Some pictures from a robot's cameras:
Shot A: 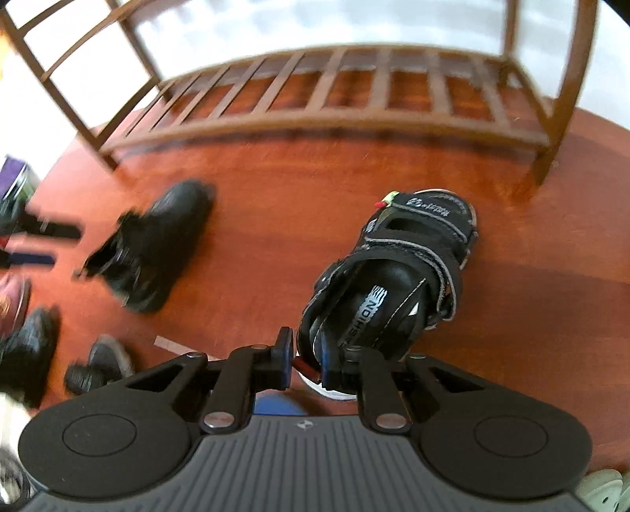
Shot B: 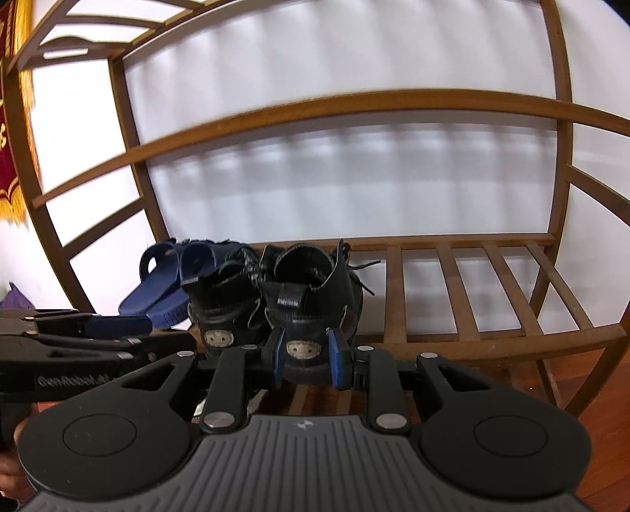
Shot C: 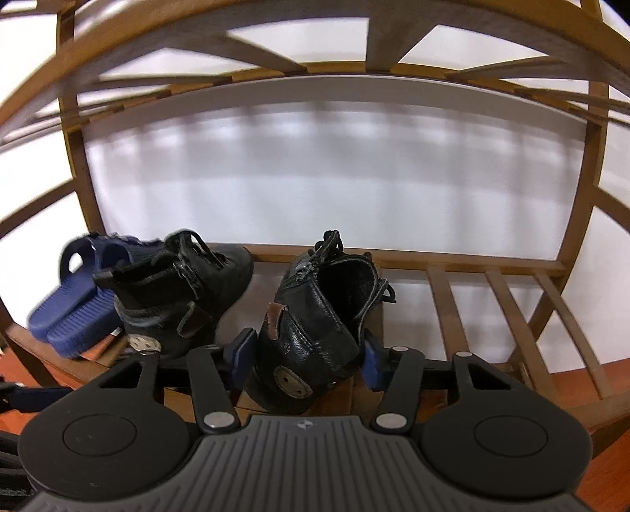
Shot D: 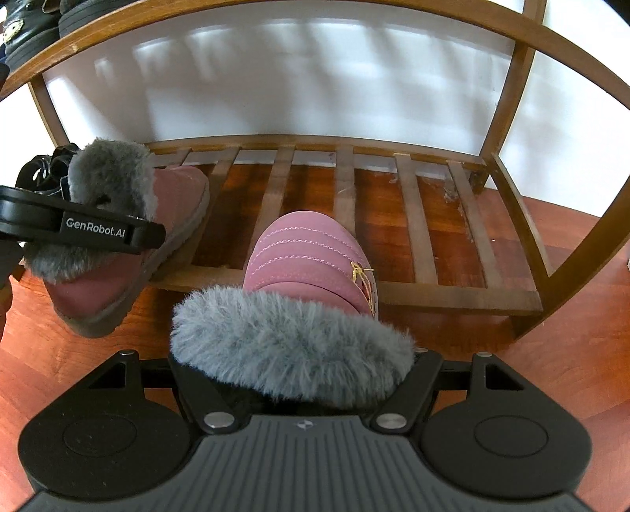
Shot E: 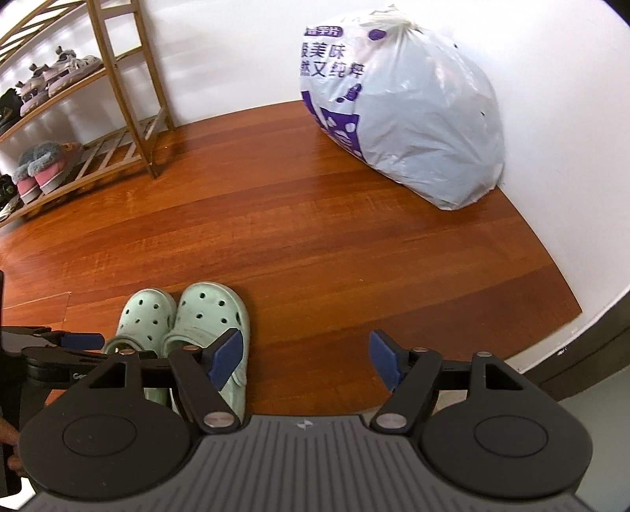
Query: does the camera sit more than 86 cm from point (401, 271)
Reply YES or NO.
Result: NO.
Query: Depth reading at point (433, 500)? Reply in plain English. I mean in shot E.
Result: The camera is 3.2 cm from point (433, 500).
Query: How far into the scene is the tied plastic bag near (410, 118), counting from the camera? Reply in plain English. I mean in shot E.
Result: Close to 32.8 cm.
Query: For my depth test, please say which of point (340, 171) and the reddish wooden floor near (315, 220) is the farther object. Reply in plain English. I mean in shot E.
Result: point (340, 171)
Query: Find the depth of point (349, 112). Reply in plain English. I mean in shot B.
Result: It's about 13.9 cm away.
